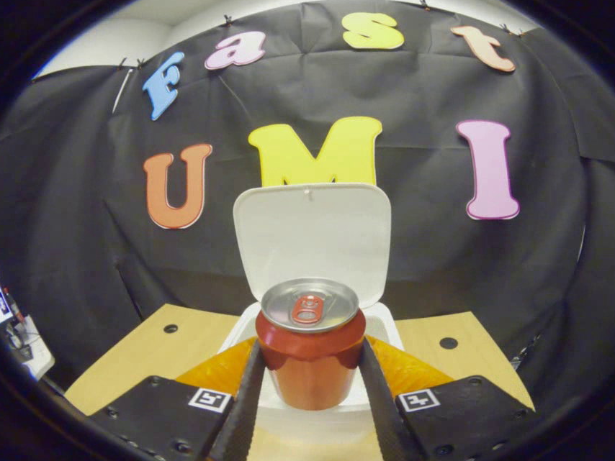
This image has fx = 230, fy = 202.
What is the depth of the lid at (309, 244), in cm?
29.2
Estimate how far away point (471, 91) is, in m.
0.399
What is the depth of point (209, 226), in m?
0.654
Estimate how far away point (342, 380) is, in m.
0.113
